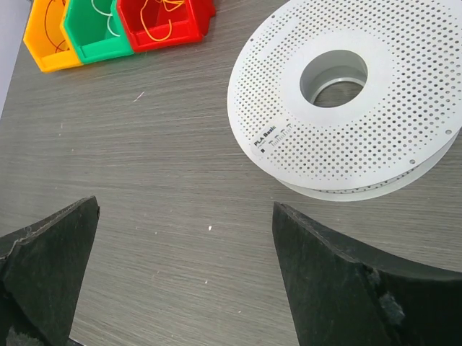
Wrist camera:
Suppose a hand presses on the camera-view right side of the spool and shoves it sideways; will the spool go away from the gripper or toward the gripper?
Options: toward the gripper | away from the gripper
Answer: toward the gripper
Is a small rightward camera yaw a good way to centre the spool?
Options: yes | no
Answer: yes
